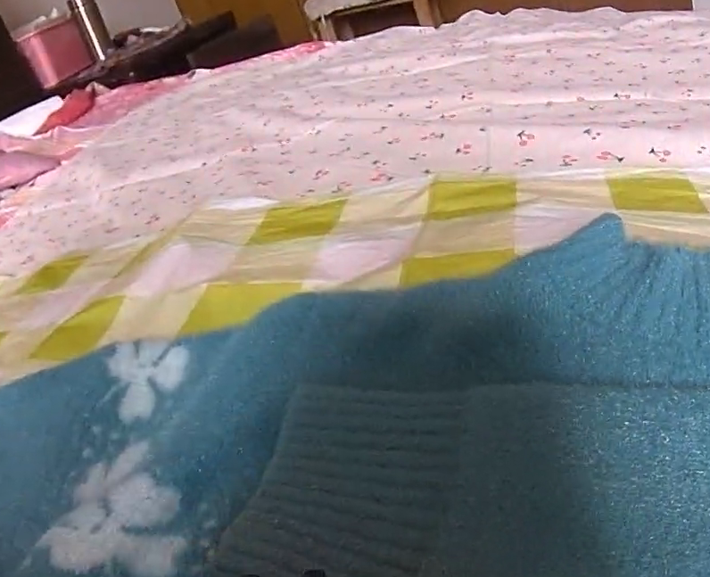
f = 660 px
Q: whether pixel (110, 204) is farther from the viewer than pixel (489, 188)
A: yes
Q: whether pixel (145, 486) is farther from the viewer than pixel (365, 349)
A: no
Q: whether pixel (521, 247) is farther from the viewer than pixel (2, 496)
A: yes
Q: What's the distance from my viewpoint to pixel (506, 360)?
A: 9.0 inches
